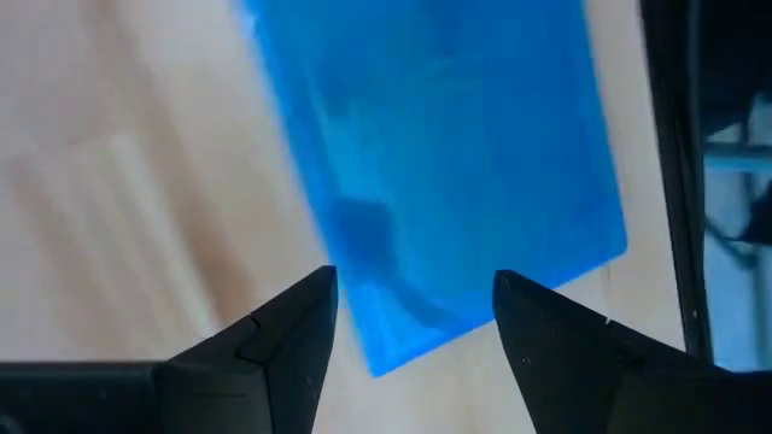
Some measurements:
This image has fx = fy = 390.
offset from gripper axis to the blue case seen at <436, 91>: right: 8 mm, up: 51 mm
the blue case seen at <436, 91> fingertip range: 82 mm
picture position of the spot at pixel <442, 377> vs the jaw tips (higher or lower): lower
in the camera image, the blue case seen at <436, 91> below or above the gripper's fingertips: above
